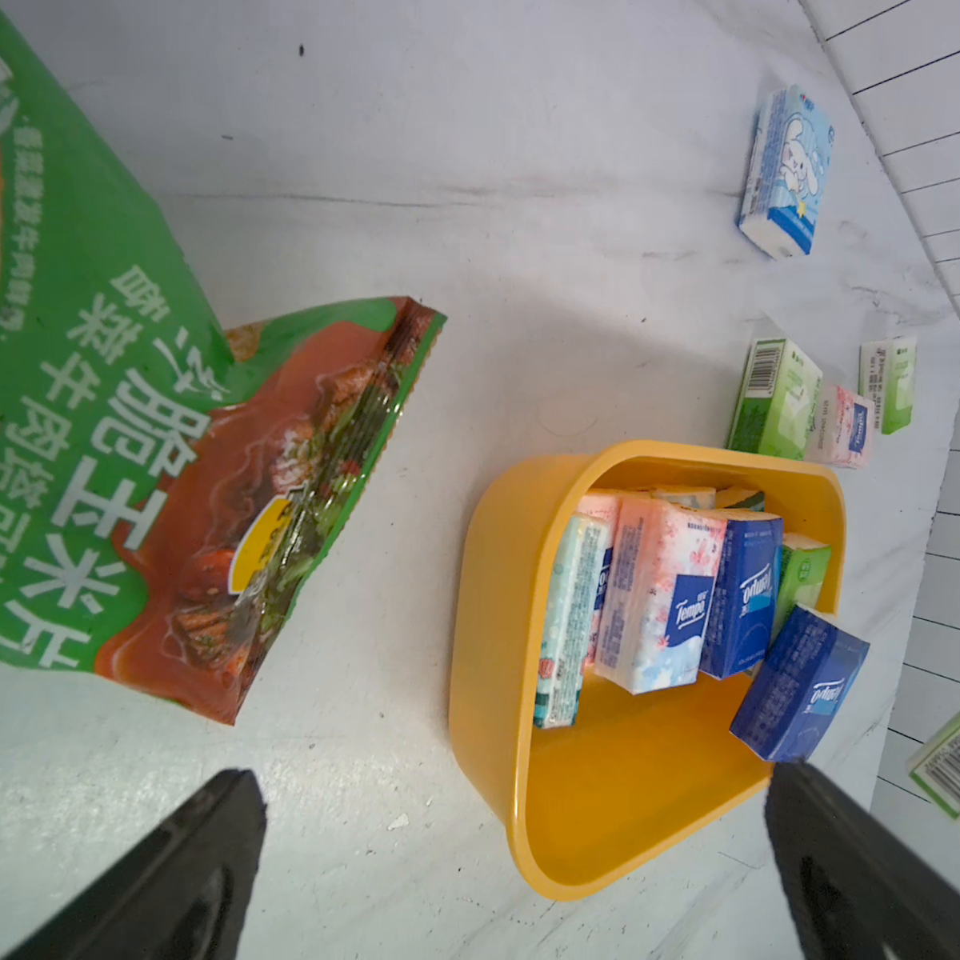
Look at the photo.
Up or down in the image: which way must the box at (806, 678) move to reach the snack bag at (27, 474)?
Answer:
Up
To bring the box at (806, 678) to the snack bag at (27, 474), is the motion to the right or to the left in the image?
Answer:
Left
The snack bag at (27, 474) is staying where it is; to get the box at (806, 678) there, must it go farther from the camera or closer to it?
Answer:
Closer
